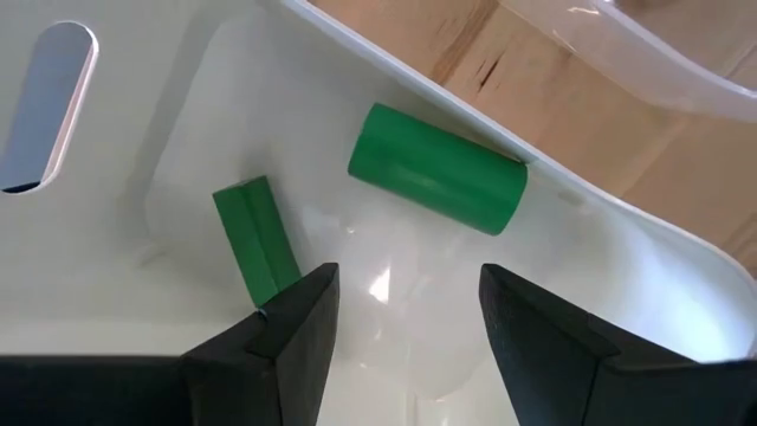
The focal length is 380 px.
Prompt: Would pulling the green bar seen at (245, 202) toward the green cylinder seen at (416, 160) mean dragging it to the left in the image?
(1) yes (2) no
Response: (2)

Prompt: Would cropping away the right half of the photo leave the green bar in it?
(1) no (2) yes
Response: (2)

